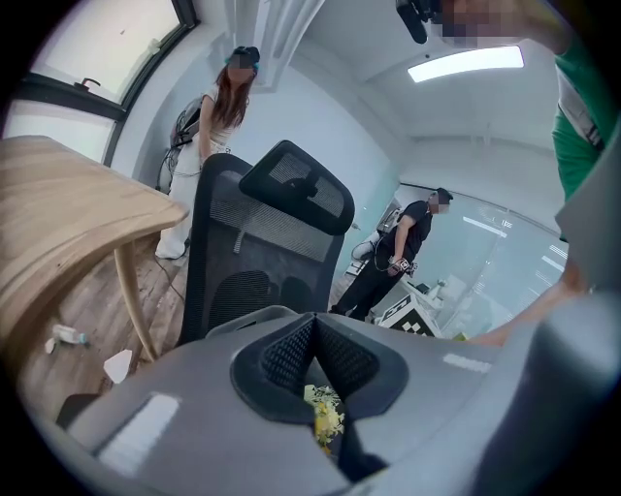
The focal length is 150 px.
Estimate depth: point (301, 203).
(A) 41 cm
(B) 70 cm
A
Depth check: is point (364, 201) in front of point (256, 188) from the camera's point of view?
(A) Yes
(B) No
B
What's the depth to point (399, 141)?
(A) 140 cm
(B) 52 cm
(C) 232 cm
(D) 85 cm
C
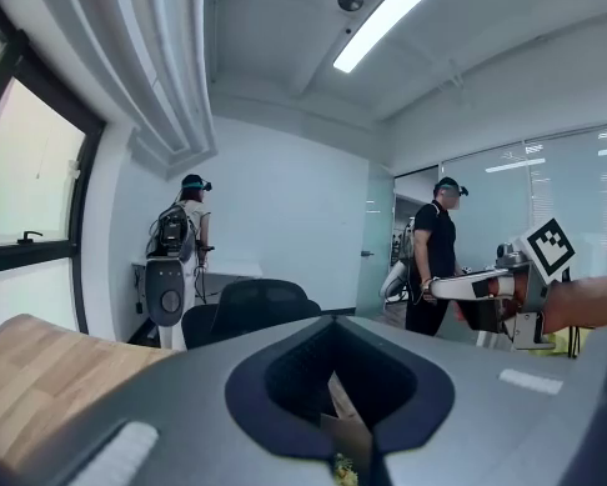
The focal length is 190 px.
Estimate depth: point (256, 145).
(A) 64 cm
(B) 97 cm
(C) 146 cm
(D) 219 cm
D
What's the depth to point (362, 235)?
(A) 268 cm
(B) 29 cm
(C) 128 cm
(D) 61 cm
A
